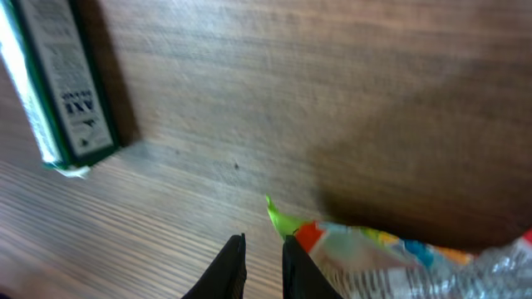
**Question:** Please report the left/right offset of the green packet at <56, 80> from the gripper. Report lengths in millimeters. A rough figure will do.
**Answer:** 108 millimetres left.

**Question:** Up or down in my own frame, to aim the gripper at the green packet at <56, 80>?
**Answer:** Up.

